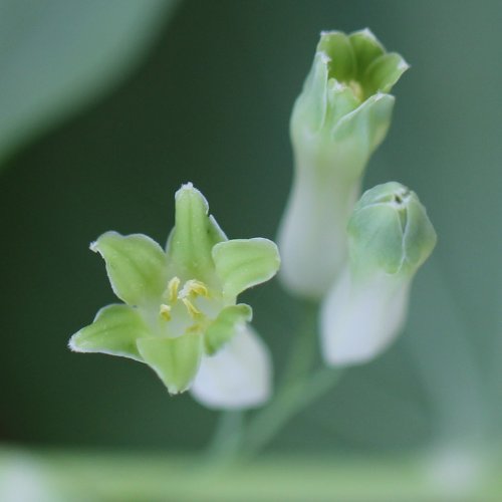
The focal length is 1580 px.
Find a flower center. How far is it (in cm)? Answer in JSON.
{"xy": [183, 297], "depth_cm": 9.7}
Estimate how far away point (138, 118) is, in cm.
14.7
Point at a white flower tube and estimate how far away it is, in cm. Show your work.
Pixel: (332, 154)
Opposite edges: (300, 294), (362, 31)
Span in the image = √((362 − 300)² + (294 − 31)²) = 270 px
Actual span ≈ 1.7 cm
Distance = focal length × actual span / span in the image = 1580 × 1.7 / 270 = 9.9 cm
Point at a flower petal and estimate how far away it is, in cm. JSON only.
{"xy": [193, 236], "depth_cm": 9.5}
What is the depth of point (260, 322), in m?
0.146
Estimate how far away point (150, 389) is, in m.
0.149
